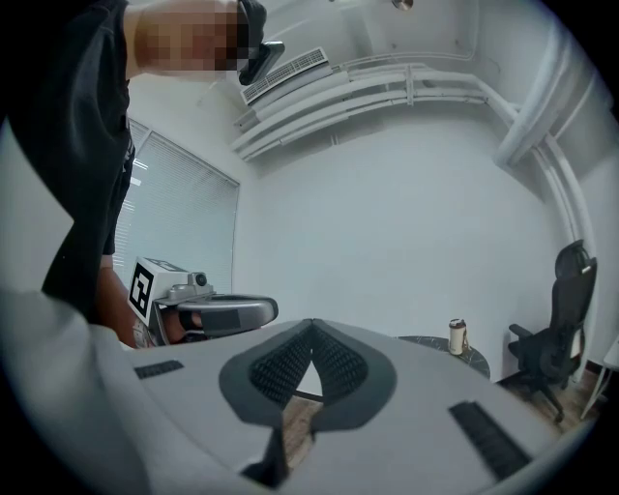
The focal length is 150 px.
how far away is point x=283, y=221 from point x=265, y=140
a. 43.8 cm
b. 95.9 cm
b
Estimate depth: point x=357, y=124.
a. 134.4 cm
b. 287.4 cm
a
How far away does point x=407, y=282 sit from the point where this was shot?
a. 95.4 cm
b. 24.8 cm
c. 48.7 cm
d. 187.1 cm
a
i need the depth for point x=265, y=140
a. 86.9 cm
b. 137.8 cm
b
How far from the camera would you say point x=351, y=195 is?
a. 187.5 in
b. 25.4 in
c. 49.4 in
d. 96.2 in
c
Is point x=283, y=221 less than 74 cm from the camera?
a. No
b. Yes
a
